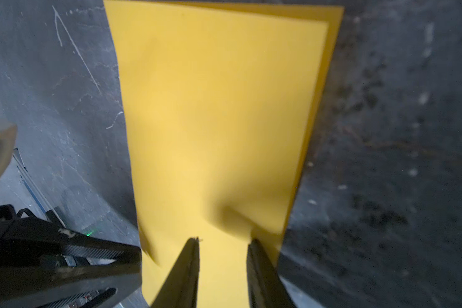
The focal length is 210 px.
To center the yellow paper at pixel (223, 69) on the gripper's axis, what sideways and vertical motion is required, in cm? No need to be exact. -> 0 centimetres right, 7 centimetres up
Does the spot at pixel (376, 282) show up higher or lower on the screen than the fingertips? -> lower
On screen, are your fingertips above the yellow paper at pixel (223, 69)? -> no
